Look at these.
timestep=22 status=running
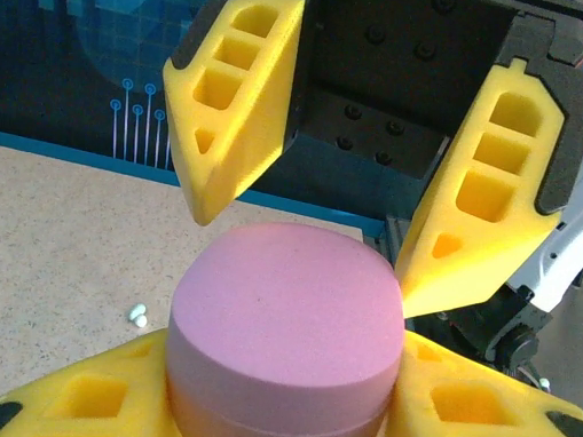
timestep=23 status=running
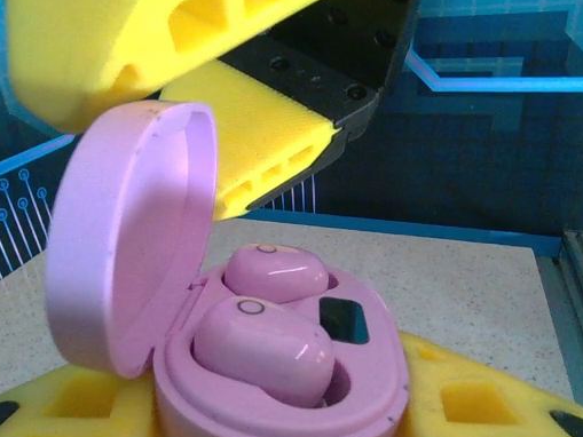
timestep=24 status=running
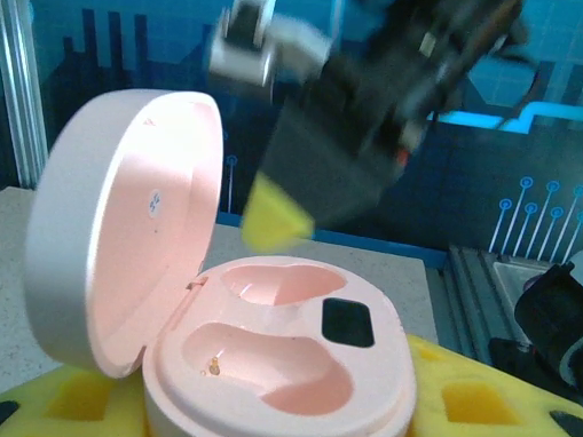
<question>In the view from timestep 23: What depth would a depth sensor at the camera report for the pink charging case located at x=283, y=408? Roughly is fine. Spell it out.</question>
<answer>Six centimetres.</answer>
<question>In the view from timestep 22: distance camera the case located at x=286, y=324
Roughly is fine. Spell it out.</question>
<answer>Seven centimetres.</answer>
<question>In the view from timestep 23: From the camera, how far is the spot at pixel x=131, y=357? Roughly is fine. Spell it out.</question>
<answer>Six centimetres.</answer>
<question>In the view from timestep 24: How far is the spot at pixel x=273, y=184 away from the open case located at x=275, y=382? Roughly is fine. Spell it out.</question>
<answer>Fifteen centimetres.</answer>
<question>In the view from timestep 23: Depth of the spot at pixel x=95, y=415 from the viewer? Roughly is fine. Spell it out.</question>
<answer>Seven centimetres.</answer>
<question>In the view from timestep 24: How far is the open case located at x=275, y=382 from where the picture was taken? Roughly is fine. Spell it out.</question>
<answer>Six centimetres.</answer>
